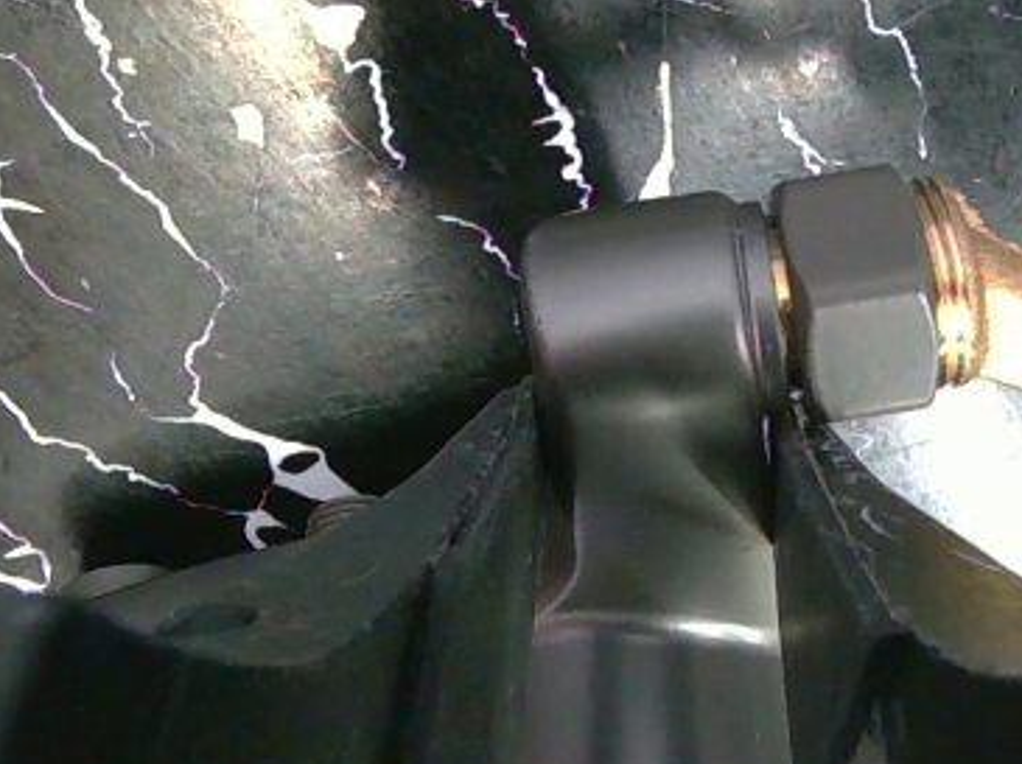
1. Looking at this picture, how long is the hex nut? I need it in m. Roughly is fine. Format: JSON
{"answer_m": 0.03}
